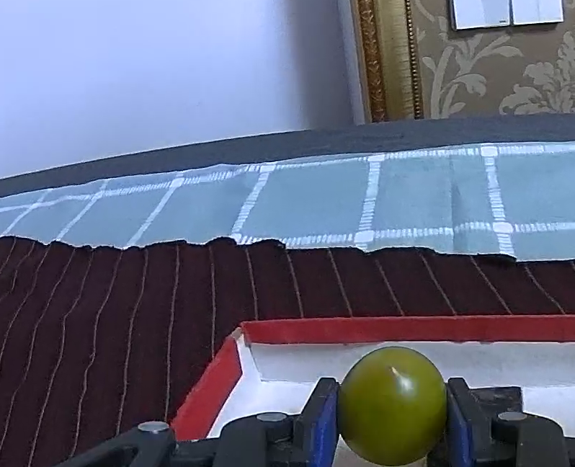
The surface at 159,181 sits 497 mm from the camera.
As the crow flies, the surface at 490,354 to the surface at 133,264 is 250 mm.
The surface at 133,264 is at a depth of 364 mm.
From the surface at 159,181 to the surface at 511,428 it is 443 mm.
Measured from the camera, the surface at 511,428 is 96 mm away.
